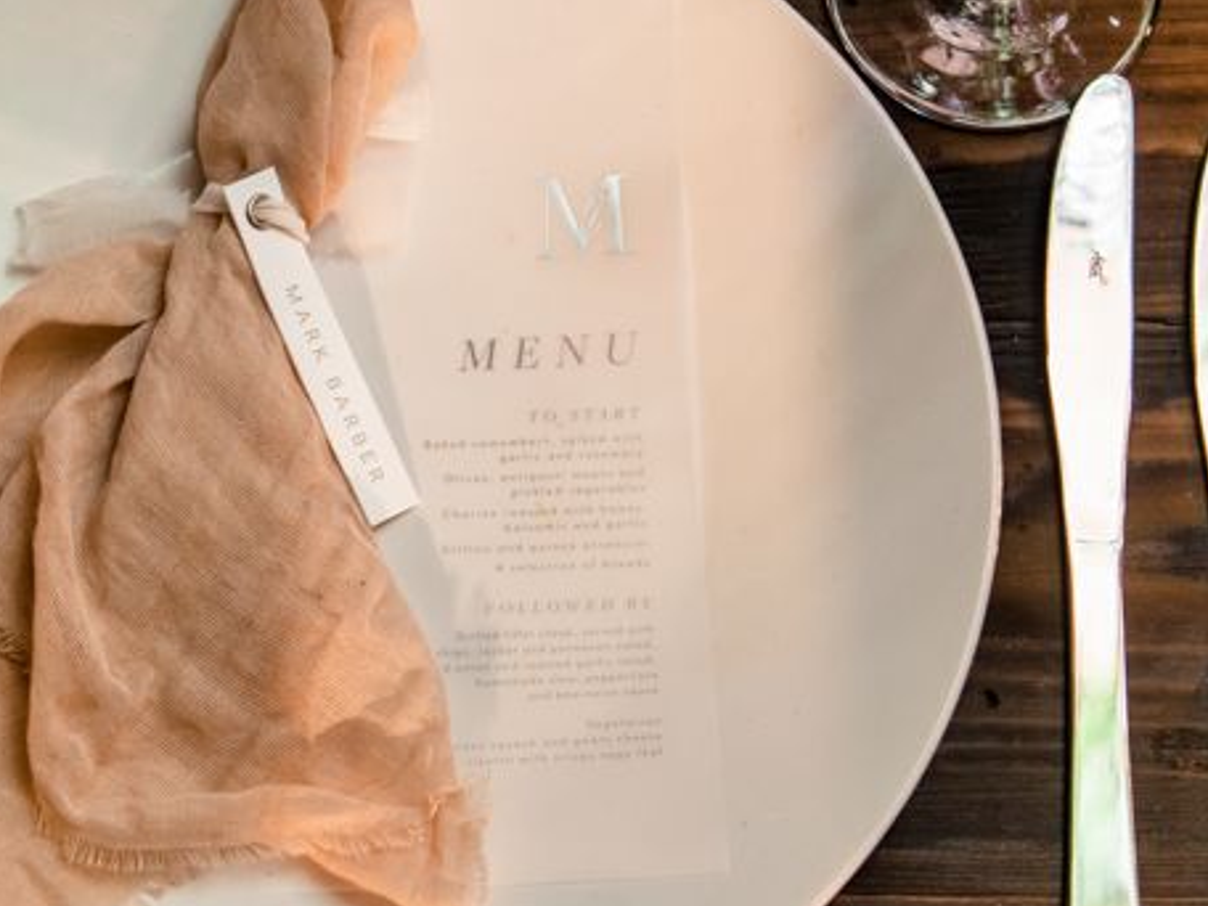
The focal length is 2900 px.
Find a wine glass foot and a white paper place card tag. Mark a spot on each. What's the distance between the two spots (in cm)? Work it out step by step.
Wine glass foot: pixel (1000, 25), depth ≈ 66.7 cm
White paper place card tag: pixel (319, 351), depth ≈ 60.7 cm
Gap in the image plane ≈ 16.7 cm
Depth gap = 66.7 - 60.7 = 6.0 cm
Straight-line distance = √(gap in the image plane² + depth gap²) = √(16.7² + 6.0²) = 17.7 cm
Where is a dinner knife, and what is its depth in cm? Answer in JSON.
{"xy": [1100, 568], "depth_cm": 61.7}
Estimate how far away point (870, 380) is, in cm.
61.3
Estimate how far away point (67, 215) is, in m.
0.619
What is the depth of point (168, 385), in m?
0.592
